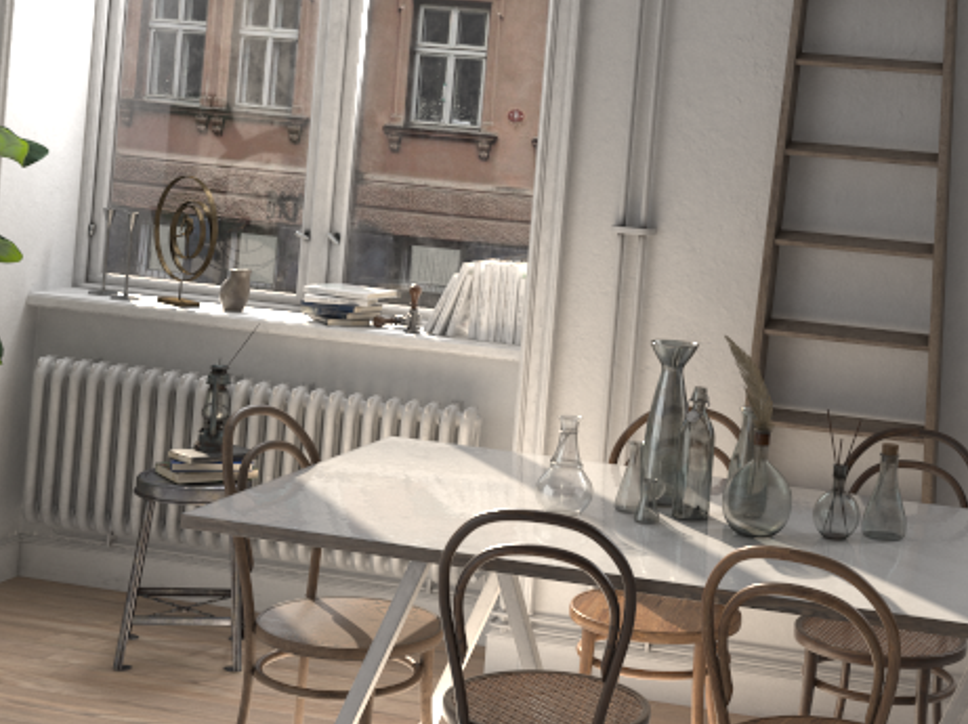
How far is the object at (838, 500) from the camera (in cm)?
420.9
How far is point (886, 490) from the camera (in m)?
4.21
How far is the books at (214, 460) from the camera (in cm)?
551.6
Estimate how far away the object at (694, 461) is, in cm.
429.3
